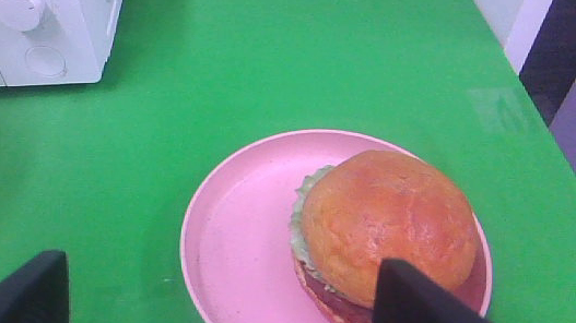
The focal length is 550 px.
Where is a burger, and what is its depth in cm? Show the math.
Pixel: (385, 237)
Opposite edges: (295, 262), (473, 219)
Size in the image = sqrt((473 - 295)^2 + (262 - 219)^2) = 183 px
Real size ≈ 11.1 cm
Distance = focal length * real size / size in the image = 550 * 11.1 / 183 = 33.4 cm
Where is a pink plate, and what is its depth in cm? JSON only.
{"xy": [237, 258], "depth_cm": 40.2}
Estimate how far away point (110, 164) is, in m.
0.47
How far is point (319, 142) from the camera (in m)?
0.45
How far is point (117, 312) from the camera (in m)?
0.38
